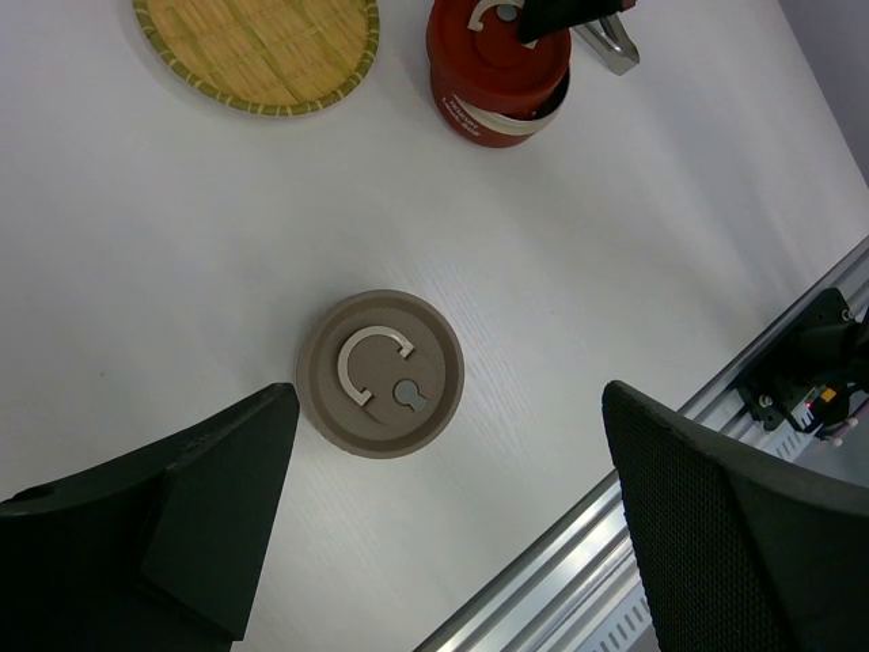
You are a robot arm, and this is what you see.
Operator: Distance from the end of the fingers to the lid seen at (382, 363), please. [cm]
Robot: 21.5 cm in a straight line.
Operator: Whether the yellow woven plate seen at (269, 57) is to the gripper's right.
Robot: no
Operator: tcp to the yellow woven plate along the approach axis, how far
[cm]
Robot: I'd say 33.8 cm.
